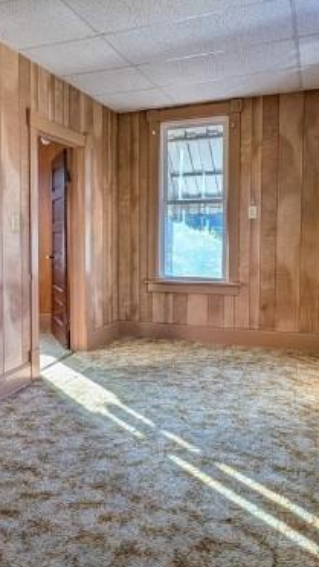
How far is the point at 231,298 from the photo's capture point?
4.81 m

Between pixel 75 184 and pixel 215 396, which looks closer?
pixel 215 396

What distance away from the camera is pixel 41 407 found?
2.97 metres

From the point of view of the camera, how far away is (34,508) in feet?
6.12

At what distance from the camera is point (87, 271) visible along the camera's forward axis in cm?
443

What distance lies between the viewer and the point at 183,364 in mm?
4065

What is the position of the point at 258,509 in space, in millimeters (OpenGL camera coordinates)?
(387, -903, -1932)

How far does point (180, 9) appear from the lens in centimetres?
264

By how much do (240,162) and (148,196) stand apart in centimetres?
102

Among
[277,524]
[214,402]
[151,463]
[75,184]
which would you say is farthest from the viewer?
[75,184]

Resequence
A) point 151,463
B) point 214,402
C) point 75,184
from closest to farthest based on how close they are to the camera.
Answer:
point 151,463, point 214,402, point 75,184

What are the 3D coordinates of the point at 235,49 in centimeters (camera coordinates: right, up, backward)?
(55, 172, -331)

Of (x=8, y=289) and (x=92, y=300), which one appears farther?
(x=92, y=300)

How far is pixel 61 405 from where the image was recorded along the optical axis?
3014mm

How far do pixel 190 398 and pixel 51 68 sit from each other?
2733mm

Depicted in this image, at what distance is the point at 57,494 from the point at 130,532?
0.40 m

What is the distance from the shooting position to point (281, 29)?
3.00 meters

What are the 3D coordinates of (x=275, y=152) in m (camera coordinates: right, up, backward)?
(1.12, 1.30, -4.53)

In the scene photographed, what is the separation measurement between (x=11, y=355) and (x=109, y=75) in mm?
2428

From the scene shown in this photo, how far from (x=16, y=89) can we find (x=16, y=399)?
2.20 meters

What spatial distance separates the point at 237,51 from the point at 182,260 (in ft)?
7.36

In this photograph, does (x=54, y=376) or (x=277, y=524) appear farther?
(x=54, y=376)

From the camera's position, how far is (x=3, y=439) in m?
2.48
